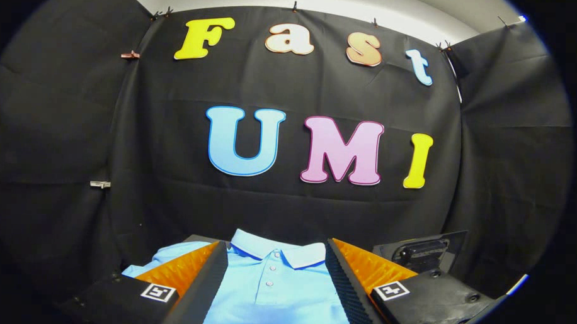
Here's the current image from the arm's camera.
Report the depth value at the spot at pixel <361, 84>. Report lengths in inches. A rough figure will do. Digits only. 34
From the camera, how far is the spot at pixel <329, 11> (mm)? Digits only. 847
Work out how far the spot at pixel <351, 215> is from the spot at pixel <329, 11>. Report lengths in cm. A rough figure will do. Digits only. 129
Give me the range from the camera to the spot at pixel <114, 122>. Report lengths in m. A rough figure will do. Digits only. 0.69
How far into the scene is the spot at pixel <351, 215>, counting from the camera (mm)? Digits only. 867
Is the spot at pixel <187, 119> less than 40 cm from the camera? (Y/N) N
